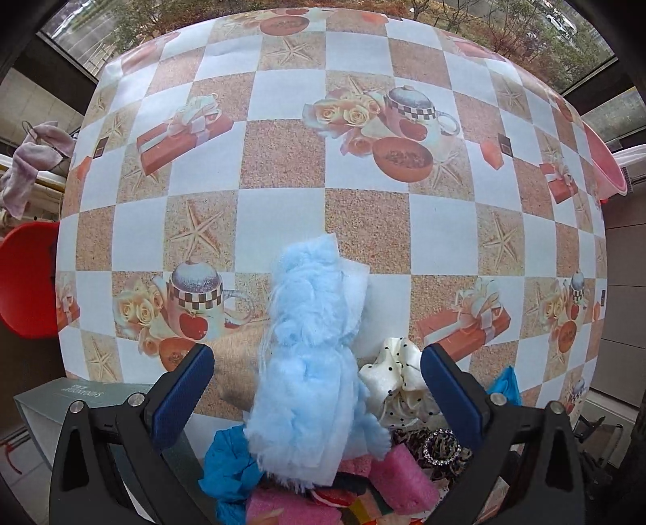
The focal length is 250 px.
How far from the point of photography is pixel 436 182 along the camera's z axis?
6.95 inches

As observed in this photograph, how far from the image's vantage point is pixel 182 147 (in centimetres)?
17.2

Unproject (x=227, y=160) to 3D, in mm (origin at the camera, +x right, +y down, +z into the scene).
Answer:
(-71, -92, 174)

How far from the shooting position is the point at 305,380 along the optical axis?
97 millimetres

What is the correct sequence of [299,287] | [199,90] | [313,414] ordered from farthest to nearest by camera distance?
[199,90], [299,287], [313,414]

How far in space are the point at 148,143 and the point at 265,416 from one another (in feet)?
0.80

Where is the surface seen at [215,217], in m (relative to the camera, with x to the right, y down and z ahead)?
(-0.077, -0.044, 0.175)

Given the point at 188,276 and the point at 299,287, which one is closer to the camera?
the point at 299,287

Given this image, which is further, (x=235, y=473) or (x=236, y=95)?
(x=236, y=95)

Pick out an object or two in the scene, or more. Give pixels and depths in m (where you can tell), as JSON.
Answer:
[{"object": "grey open box", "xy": [52, 396]}, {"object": "blue cloth", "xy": [226, 465], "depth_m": 0.141}, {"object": "fluffy light-blue cloth", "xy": [313, 364], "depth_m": 0.103}, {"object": "red chair", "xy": [28, 283]}, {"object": "white polka-dot scrunchie", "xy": [398, 382], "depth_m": 0.134}, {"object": "leopard-print scrunchie", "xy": [440, 444], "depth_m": 0.148}]

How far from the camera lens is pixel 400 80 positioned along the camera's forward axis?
0.17m

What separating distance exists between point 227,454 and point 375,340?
15.2cm

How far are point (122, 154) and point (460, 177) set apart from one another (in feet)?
1.05

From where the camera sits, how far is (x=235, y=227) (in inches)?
6.91

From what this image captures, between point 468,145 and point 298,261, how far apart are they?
0.19 meters

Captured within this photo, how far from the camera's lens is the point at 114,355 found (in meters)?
0.17

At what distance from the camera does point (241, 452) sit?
15.0 centimetres

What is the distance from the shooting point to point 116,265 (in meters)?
0.17
